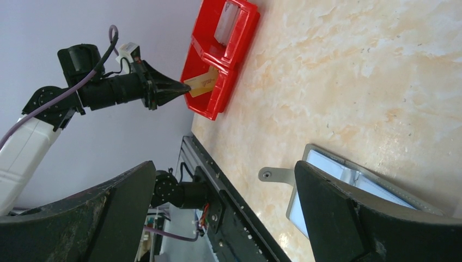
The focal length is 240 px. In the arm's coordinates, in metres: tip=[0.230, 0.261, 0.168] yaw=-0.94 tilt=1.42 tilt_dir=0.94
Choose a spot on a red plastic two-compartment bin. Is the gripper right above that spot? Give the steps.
Red plastic two-compartment bin: pixel (207, 54)
Spot straight below the gripper: (368, 182)
Error right in the picture ~ -0.239 m
Error up in the picture ~ 0.286 m
Picture right, in the arm's axes = (cos(yaw), sin(yaw)) = (cos(-0.94), sin(-0.94)) = (0.590, -0.808)
Picture up, in the arm's axes = (-sin(yaw), cos(yaw)) = (0.808, 0.590)
Move = error right * picture right + error up * picture up = -0.239 * (0.590, -0.808) + 0.286 * (0.808, 0.590) = (0.090, 0.362) m
Goal = tip + move = (0.230, 0.261) + (0.090, 0.362) = (0.320, 0.623) m
Length of the move = sqrt(0.090**2 + 0.362**2) = 0.373 m
Lined up (within 0.02 m)? 0.373 >= 0.02, so no
